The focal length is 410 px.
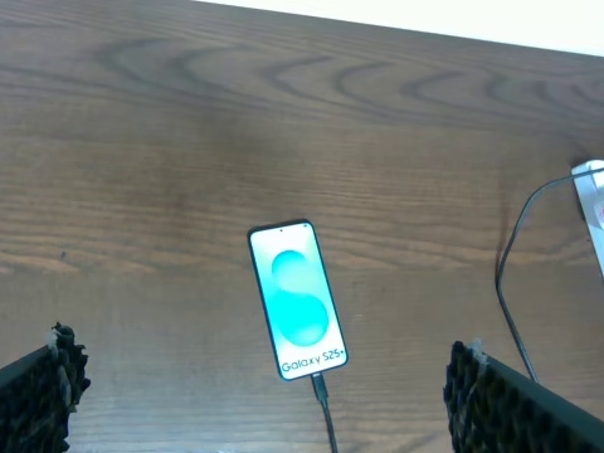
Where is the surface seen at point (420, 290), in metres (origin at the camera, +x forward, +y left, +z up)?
(0.488, -0.137, -0.074)

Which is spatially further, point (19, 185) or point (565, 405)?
point (19, 185)

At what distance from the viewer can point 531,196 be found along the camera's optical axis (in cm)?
57.9

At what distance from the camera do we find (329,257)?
18.30 inches

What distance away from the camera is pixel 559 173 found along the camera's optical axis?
24.02 inches

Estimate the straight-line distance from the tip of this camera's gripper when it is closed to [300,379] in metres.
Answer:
0.344

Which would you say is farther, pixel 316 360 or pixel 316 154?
pixel 316 154

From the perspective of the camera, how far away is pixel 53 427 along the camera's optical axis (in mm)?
87

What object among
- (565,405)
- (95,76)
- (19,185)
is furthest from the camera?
(95,76)

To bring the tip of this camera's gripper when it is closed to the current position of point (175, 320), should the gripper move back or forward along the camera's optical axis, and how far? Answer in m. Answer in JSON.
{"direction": "forward", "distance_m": 0.301}

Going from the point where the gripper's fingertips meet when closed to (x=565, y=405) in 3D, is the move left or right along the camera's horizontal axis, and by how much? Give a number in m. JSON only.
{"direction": "right", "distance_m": 0.053}

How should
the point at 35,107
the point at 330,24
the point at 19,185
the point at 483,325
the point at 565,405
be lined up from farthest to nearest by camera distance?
the point at 330,24, the point at 483,325, the point at 35,107, the point at 19,185, the point at 565,405

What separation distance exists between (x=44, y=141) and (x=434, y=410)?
1.653 feet

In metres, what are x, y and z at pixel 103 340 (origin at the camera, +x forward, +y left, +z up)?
(0.371, 0.188, -0.108)

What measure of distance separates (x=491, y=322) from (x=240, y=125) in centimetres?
37.8

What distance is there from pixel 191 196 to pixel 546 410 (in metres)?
0.405

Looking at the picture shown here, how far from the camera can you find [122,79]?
451 mm

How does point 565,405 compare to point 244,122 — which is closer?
point 565,405

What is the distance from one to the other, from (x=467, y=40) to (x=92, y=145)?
1.817 feet

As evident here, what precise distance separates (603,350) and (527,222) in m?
0.181

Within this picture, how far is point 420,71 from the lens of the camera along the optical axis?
1.935 ft

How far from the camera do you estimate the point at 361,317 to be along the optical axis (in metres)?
0.456

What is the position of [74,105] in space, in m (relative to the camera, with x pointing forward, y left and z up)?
(0.427, 0.249, 0.133)

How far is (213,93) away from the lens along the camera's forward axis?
48.1 cm

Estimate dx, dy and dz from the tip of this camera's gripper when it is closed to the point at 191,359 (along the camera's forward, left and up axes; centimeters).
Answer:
(29.6, 9.9, -9.6)

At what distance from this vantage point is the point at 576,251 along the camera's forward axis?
22.69 inches

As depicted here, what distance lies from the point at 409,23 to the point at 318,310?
0.433 meters
